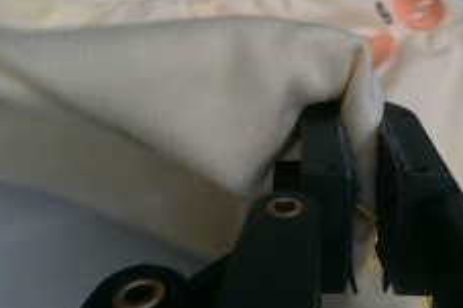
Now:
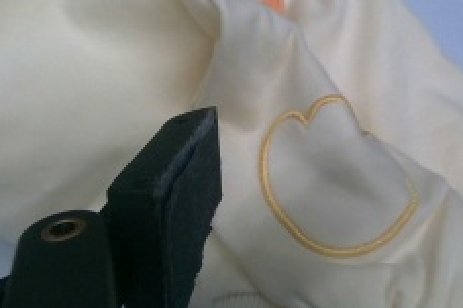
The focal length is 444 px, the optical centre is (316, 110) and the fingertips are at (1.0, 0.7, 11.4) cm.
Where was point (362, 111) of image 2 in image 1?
[448, 157]
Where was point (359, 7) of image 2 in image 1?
[461, 62]
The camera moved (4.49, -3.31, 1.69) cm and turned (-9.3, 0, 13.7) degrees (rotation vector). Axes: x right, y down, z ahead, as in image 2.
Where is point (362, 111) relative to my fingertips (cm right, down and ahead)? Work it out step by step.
In image 1: (448, 157)
Lens distortion: small
Without the rotation = (448, 157) rotated by (9.3, 0, -13.7) degrees = (447, 53)
Disparity in x = 447 - 362 = 85 px
Pixels from centre = 447 - 316 = 131 px
Depth = (focal length * move right - pixels from centre * move ahead) / disparity = (444 * 4.49 - 131 * 1.69) / 85 = (1993.56 - 221.39) / 85 = 1772.17 / 85 = 20.8 cm
Right of the camera = (x - centre x) * depth / focal length = (362 - 316) * 20.8 / 444 = 2.2 cm
Down from the camera = (y - centre y) * depth / focal length = (111 - 110) * 20.8 / 444 = 0.0 cm
From the fingertips = (right, down, depth) - fingertips = (2.2, 0.0, 20.8) - (1.0, 0.7, 11.4) = (1.2, -0.7, 9.4) cm
Between the fingers? no
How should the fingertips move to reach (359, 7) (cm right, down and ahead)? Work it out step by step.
In image 1: (461, 62)
Lens distortion: small
Without the rotation = (461, 62) rotated by (9.3, 0, -13.7) degrees = (442, -47)
Disparity in x = 442 - 359 = 83 px
Pixels from centre = 442 - 316 = 126 px
Depth = (focal length * move right - pixels from centre * move ahead) / disparity = (444 * 4.49 - 126 * 1.69) / 83 = (1993.56 - 212.94) / 83 = 1780.62 / 83 = 21.5 cm
Right of the camera = (x - centre x) * depth / focal length = (359 - 316) * 21.5 / 444 = 2.1 cm
Down from the camera = (y - centre y) * depth / focal length = (7 - 110) * 21.5 / 444 = -5.0 cm
From the fingertips = (right, down, depth) - fingertips = (2.1, -5.0, 21.5) - (1.0, 0.7, 11.4) = (1.1, -5.7, 10.1) cm
Between the fingers? no
